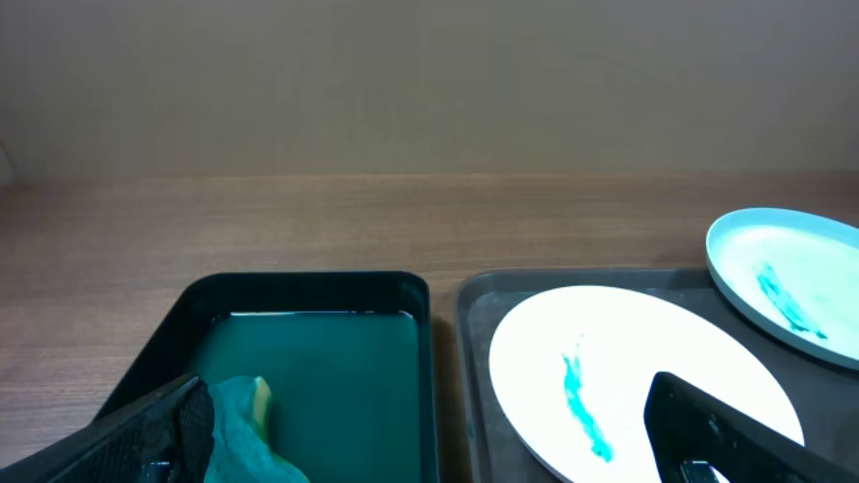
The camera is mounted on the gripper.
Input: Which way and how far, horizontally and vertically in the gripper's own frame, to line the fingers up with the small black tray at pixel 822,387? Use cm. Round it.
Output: 28 to the right, 15 down
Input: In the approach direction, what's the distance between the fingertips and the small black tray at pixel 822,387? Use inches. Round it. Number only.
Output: 6
